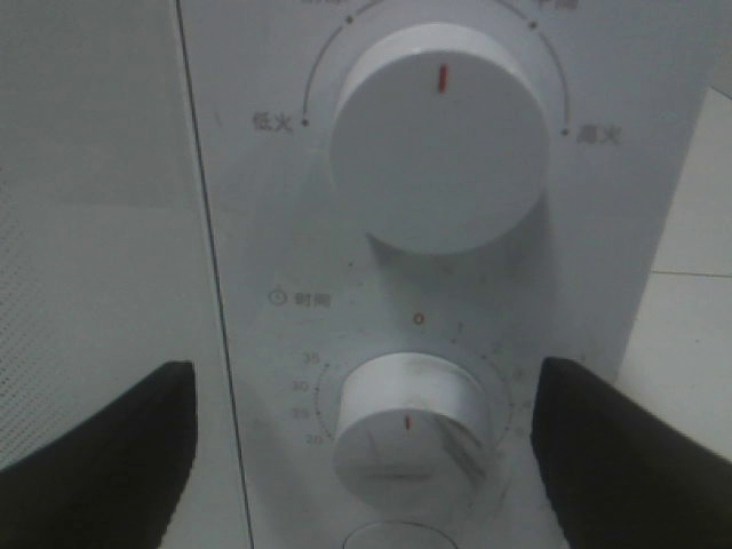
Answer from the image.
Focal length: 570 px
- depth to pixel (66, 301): 0.14 m
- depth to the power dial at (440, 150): 0.09 m
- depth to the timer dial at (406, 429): 0.12 m
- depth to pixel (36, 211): 0.12 m
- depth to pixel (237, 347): 0.14 m
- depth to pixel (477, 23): 0.10 m
